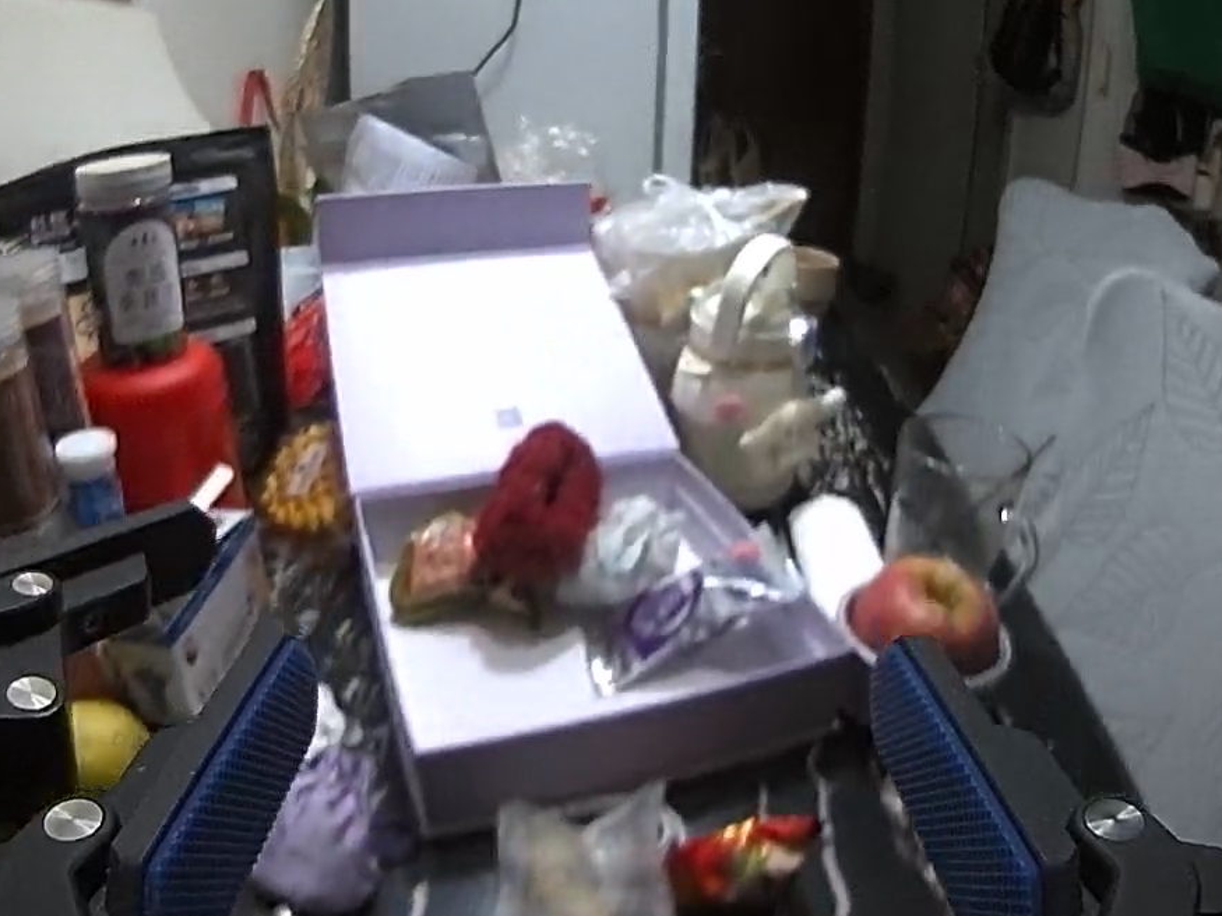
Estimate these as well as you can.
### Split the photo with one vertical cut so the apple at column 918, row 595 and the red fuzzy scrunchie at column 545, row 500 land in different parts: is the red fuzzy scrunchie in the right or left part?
Left

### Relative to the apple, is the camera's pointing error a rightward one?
No

